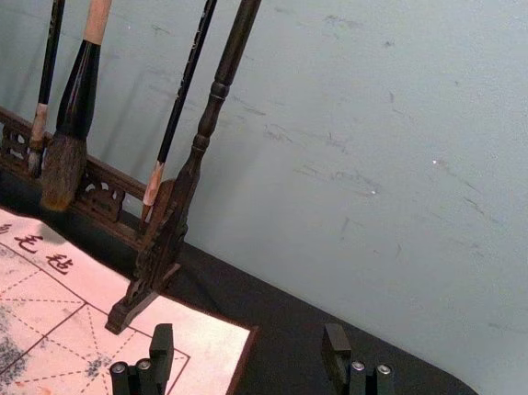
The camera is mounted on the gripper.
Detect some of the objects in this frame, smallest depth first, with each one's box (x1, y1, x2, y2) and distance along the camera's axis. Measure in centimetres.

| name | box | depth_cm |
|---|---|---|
| black calligraphy brush | [40, 0, 111, 211] | 29.0 |
| black calligraphy brush | [28, 0, 65, 177] | 31.2 |

